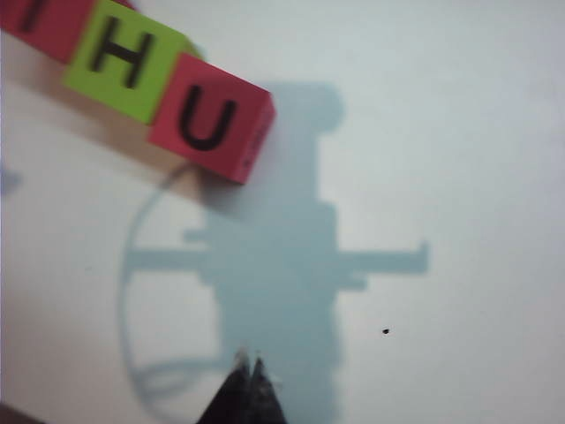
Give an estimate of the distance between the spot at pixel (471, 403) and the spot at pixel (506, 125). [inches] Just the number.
6.9

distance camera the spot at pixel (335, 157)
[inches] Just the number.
9.9

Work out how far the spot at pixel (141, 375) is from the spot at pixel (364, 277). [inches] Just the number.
6.2

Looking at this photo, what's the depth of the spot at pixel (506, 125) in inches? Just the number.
9.8

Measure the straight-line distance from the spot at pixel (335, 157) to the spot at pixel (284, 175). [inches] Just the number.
1.3

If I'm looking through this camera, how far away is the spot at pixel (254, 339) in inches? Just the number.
10.2

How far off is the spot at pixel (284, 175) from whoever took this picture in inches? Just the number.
10.0

